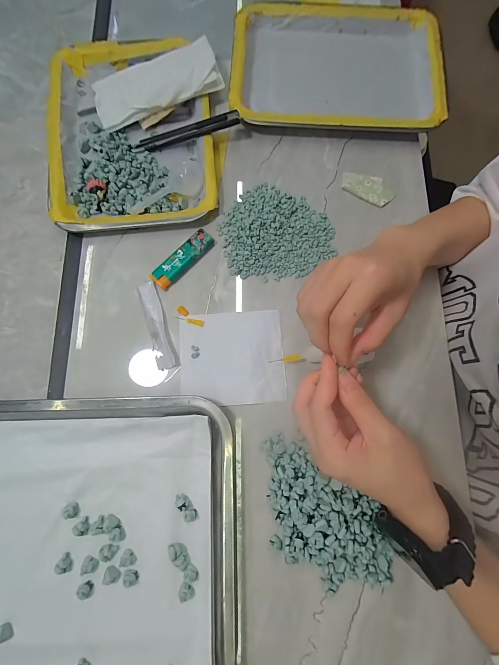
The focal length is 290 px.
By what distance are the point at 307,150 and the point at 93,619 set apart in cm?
54.3

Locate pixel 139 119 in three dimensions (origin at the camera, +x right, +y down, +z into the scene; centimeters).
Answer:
(-13.7, -26.4, 36.5)

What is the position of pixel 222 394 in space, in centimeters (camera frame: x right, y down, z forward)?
(-2.8, 6.3, 30.2)

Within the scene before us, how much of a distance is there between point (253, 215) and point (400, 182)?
187mm

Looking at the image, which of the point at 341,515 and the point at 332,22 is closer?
the point at 341,515

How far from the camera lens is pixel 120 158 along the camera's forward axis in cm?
35.7

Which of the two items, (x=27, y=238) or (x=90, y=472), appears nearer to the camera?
(x=90, y=472)

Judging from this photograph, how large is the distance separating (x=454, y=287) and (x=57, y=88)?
53.4cm

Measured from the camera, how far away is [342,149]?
0.372 meters

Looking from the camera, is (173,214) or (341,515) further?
(173,214)

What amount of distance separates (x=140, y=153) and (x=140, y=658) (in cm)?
51.6

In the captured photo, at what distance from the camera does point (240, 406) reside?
11.81 inches

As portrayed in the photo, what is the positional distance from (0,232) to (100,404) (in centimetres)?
24.9

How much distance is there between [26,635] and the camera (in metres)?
0.263

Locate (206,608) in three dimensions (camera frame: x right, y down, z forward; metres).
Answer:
(-0.038, 0.246, 0.261)

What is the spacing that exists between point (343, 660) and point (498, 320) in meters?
0.325

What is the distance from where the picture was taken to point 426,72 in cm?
44.4

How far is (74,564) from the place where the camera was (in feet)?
0.890

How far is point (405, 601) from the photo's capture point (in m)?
0.268

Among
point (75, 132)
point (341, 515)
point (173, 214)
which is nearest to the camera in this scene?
point (341, 515)

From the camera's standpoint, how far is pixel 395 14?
40.3 centimetres

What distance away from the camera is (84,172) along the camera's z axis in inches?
13.83

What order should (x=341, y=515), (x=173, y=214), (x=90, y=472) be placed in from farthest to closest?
(x=173, y=214) > (x=90, y=472) > (x=341, y=515)
